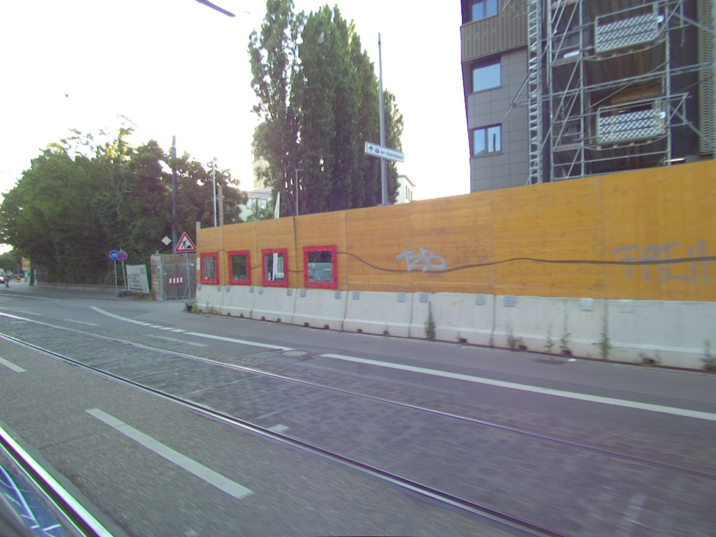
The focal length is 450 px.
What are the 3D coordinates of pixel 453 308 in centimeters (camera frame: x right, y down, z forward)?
(199, 82, 930)

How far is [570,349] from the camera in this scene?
24.9 feet

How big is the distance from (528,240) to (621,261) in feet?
5.19

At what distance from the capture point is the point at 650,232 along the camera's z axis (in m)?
6.84

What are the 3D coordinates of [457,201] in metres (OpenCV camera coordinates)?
(2.04, -1.34, 9.12)

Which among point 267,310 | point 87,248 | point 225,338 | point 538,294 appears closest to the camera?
point 538,294

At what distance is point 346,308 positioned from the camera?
11278 millimetres

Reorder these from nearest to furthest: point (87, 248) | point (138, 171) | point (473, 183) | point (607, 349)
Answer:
1. point (607, 349)
2. point (473, 183)
3. point (138, 171)
4. point (87, 248)

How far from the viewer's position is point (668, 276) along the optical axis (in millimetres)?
6718

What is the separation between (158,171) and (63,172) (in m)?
10.3

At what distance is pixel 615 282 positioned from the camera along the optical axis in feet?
23.7

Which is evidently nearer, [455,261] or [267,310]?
[455,261]

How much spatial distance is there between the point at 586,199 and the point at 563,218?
468 millimetres

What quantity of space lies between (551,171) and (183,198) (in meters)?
21.6

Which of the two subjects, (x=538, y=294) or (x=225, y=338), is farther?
(x=225, y=338)

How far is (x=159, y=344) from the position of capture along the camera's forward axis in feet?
32.2

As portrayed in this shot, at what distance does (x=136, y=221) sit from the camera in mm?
28788

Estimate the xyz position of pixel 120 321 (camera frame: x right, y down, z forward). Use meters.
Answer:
(-7.76, 1.68, 14.84)

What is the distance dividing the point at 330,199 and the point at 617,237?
3571cm

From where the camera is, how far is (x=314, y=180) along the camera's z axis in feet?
119

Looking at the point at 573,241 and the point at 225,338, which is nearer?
the point at 573,241

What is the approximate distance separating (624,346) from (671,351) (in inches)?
24.3

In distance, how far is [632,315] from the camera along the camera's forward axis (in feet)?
23.0
